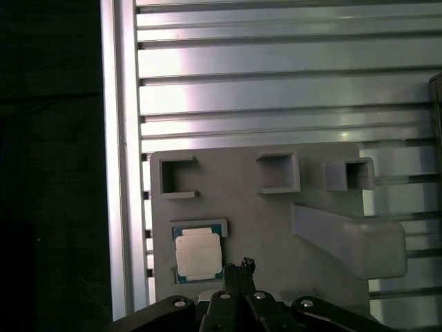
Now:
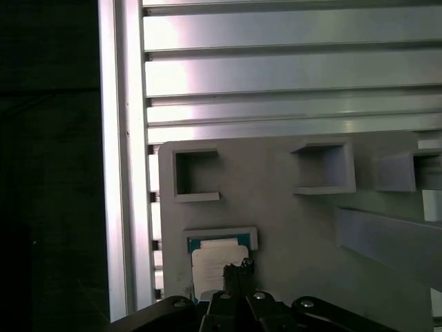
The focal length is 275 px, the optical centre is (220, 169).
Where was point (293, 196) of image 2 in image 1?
[257, 194]
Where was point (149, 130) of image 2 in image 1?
[143, 141]
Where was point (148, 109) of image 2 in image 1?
[141, 125]
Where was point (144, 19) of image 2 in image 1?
[139, 51]
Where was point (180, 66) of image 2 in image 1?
[168, 89]
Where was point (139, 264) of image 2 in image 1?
[135, 249]
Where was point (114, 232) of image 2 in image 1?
[114, 223]
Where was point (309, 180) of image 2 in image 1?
[270, 182]
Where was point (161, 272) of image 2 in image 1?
[152, 255]
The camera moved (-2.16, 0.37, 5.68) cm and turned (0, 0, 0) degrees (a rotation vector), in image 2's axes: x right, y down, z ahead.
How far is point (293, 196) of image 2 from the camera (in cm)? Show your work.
Same point in image 1: (257, 194)
Lens distortion: small
Without the rotation = (257, 194) rotated by (0, 0, 0) degrees = (257, 194)
Disparity in x = 257 - 293 = -36 px
Pixels from centre = 257 - 220 = 37 px
Depth = (focal length * move right - pixels from centre * move ahead) / disparity = (275 * (-2.16) - 37 * 5.68) / (-36) = (-594 - 210.16) / (-36) = -804.16 / (-36) = 22.3 cm
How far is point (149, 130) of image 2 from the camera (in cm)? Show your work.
Same point in image 1: (143, 141)
Lens distortion: small
Without the rotation = (143, 141) rotated by (0, 0, 0) degrees = (143, 141)
Disparity in y = 141 - 130 = 11 px
Pixels from centre = 141 - 169 = -28 px
Depth = (focal length * move down - pixels from centre * move ahead) / disparity = (275 * 0.37 - (-28) * 5.68) / 11 = (101.75 - (-159.04)) / 11 = 260.79 / 11 = 23.7 cm
